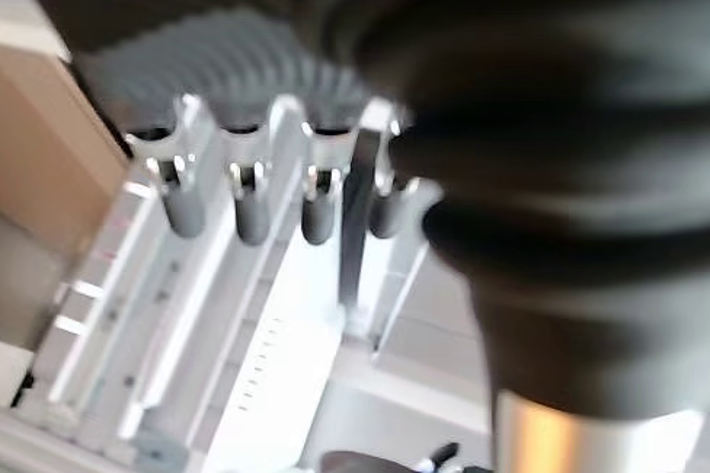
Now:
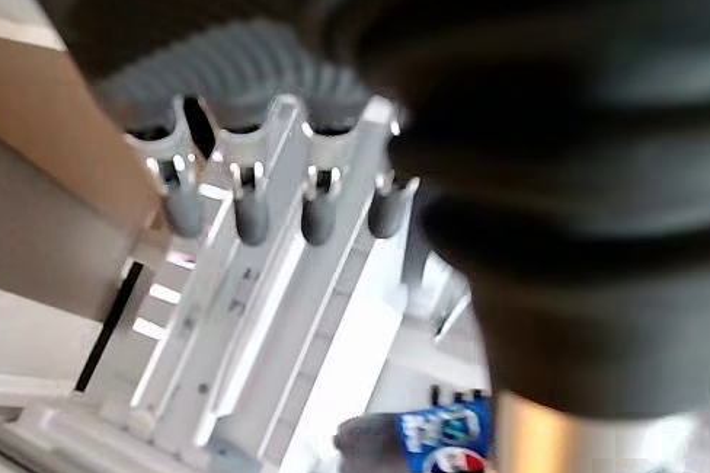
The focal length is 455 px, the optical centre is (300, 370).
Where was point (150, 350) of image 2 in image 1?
[71, 344]
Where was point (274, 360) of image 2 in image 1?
[202, 349]
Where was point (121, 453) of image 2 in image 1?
[38, 448]
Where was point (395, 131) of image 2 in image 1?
on the gripper
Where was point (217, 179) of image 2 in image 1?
[143, 179]
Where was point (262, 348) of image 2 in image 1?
[190, 339]
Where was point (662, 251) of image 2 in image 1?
on the gripper
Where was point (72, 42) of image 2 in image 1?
on the gripper
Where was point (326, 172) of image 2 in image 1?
on the gripper
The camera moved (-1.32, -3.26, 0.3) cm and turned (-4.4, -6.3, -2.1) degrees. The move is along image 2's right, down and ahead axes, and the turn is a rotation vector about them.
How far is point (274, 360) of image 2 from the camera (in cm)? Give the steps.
In image 1: (202, 349)
Lens distortion: small
Without the rotation = (202, 349) rotated by (4.4, 6.3, 2.1) degrees = (254, 312)
Parallax in y = 312 − 360 = -48 px
Pixels from centre = 312 − 370 = -58 px
Depth = (focal length × move down − pixels from centre × move ahead) ÷ parallax = (455 × (-3.26) − (-58) × 0.3) ÷ (-48) = (-1483.3 − (-17.4)) ÷ (-48) = -1465.9 ÷ (-48) = 30.5 cm
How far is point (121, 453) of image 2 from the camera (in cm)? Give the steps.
In image 1: (38, 448)
Lens distortion: small
Without the rotation = (38, 448) rotated by (4.4, 6.3, 2.1) degrees = (101, 401)
Parallax in y = 401 − 453 = -52 px
Pixels from centre = 401 − 370 = 31 px
Depth = (focal length × move down − pixels from centre × move ahead) ÷ parallax = (455 × (-3.26) − 31 × 0.3) ÷ (-52) = (-1483.3 − 9.3) ÷ (-52) = -1492.6 ÷ (-52) = 28.7 cm
